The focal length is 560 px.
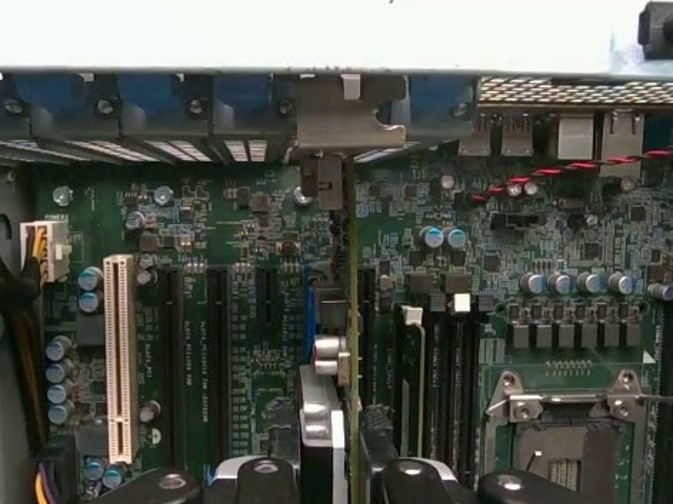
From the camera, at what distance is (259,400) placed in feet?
0.805

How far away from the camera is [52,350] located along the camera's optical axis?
0.733 ft

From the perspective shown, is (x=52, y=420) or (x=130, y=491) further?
(x=52, y=420)

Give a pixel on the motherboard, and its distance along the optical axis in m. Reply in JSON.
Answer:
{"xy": [223, 254], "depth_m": 0.237}

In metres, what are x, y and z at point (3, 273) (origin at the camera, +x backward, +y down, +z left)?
(-0.164, 0.007, 0.102)

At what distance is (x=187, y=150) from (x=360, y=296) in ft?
0.340

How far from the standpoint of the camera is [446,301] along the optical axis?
0.791 ft

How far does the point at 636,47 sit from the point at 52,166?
211 mm

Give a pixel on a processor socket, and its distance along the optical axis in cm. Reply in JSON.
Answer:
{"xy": [567, 434], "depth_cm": 26.3}

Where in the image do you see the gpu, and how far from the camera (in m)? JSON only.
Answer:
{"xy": [322, 446], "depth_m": 0.129}

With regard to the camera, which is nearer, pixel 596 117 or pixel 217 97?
pixel 217 97

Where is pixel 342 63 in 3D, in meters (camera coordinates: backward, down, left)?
(-0.089, -0.030, -0.001)

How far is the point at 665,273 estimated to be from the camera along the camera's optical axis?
26.5cm

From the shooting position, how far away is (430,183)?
0.807ft

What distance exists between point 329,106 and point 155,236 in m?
0.131

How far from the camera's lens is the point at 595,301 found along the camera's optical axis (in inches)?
10.29

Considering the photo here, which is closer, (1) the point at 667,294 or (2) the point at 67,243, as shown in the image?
(2) the point at 67,243

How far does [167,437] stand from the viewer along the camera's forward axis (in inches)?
9.26

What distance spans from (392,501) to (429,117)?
0.083 m

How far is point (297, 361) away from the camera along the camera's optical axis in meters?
0.246
